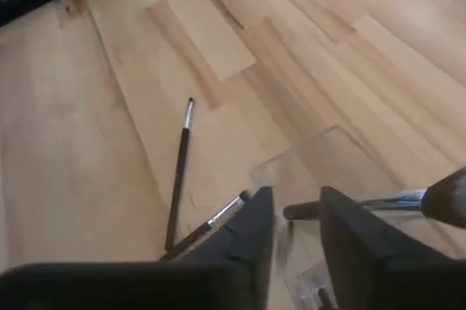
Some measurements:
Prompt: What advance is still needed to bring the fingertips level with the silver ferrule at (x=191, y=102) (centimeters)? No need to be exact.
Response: 19 cm

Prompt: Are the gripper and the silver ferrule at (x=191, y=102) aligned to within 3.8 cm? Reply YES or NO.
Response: NO

